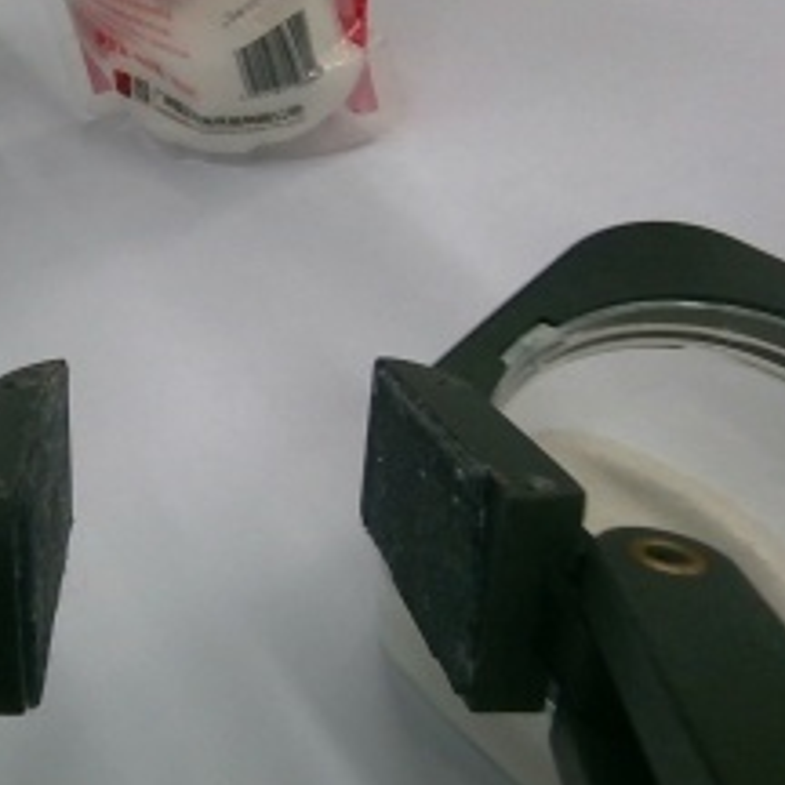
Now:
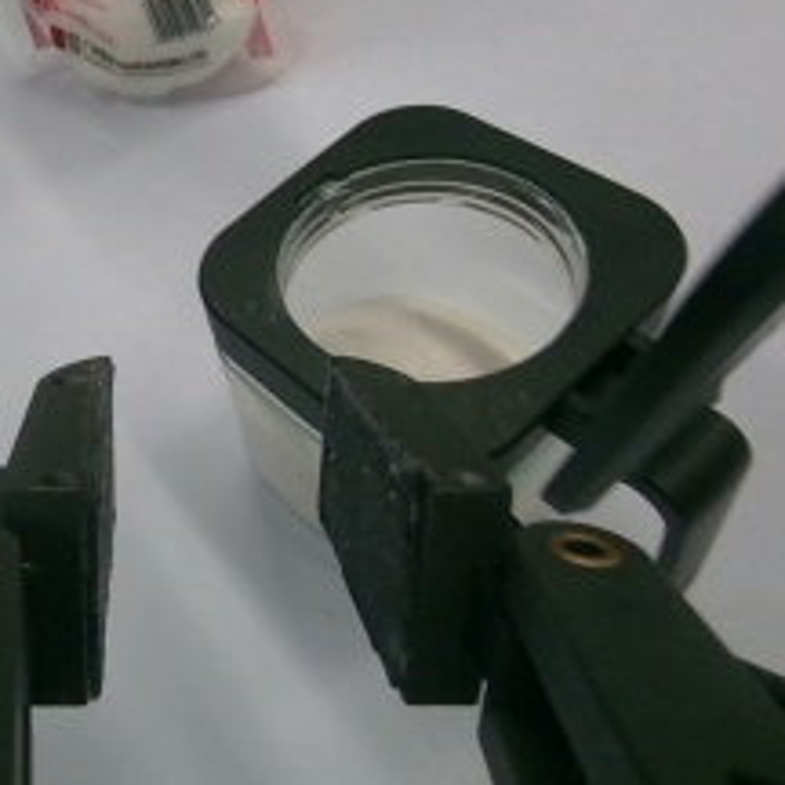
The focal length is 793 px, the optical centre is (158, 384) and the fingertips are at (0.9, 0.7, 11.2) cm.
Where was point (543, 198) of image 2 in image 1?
out of view
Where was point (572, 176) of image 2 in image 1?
out of view
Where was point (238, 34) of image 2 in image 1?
[340, 87]
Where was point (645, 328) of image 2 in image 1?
out of view
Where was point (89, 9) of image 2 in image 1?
[165, 54]
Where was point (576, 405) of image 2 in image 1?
out of view
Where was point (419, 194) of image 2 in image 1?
[657, 340]
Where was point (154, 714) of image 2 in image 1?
out of view
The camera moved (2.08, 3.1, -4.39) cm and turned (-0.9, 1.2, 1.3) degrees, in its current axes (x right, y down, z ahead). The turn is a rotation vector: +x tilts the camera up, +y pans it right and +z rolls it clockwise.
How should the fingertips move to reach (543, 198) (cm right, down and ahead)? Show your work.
Match in image 1: out of view, so can't triangulate
Depth ≈ 15.4 cm
Right of the camera = (x − centre x) × depth ÷ focal length = (543 − 158) × 15.4 ÷ 793 = 7.5 cm
Down from the camera = (y − centre y) × depth ÷ focal length = (198 − 384) × 15.4 ÷ 793 = -3.6 cm
From the fingertips = (right, down, depth) − fingertips = (7.5, -3.6, 15.4) − (0.9, 0.7, 11.2) = (6.6, -4.3, 4.2) cm
Is that point where the fingertips would close? no
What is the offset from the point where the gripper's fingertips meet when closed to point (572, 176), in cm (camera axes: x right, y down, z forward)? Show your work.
Match in image 1: out of view, so can't triangulate
Depth ≈ 15.3 cm
Right of the camera = (x − centre x) × depth ÷ focal length = (572 − 158) × 15.3 ÷ 793 = 8.0 cm
Down from the camera = (y − centre y) × depth ÷ focal length = (176 − 384) × 15.3 ÷ 793 = -4.0 cm
From the fingertips = (right, down, depth) − fingertips = (8.0, -4.0, 15.3) − (0.9, 0.7, 11.2) = (7.1, -4.7, 4.1) cm
Is that point where the fingertips would close? no
